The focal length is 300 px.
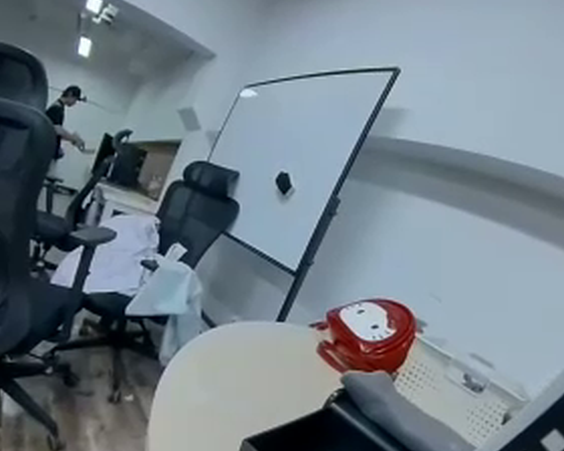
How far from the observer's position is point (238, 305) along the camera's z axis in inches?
69.52

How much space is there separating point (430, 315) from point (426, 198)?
1.504ft

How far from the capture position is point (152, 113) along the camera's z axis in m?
4.27

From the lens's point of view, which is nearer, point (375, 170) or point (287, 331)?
point (287, 331)

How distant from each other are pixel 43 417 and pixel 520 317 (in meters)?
1.61

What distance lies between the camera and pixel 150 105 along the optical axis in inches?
176.00

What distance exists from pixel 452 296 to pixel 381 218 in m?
0.45

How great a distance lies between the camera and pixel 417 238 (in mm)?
1106

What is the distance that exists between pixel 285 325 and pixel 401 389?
1.108 feet

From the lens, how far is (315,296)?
1.36 metres

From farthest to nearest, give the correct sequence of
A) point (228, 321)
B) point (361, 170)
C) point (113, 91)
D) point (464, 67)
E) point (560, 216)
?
point (113, 91) > point (228, 321) > point (361, 170) > point (464, 67) > point (560, 216)

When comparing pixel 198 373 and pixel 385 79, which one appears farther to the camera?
pixel 385 79

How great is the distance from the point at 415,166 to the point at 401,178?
7.5 centimetres

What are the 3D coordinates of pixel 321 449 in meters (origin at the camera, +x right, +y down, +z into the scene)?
(0.038, 0.235, 0.259)

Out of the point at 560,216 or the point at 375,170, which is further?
the point at 375,170

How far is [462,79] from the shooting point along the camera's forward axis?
107.4cm

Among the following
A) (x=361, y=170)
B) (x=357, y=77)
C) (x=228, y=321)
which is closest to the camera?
(x=357, y=77)

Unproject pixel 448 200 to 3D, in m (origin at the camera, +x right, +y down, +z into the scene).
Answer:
(0.606, -0.123, 1.073)

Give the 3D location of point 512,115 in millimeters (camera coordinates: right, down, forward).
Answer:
(725, -416, 881)

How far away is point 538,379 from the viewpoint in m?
0.63

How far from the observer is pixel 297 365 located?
511mm

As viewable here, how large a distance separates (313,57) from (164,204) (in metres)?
1.21

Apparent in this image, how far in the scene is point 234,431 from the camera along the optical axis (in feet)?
0.88
